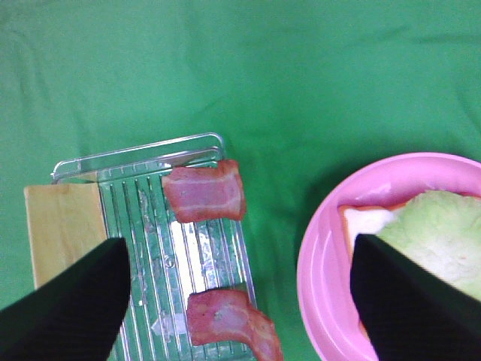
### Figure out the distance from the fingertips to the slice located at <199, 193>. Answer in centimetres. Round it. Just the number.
20

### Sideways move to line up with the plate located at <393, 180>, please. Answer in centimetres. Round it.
right 13

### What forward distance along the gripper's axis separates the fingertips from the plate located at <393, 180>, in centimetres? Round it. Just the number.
19

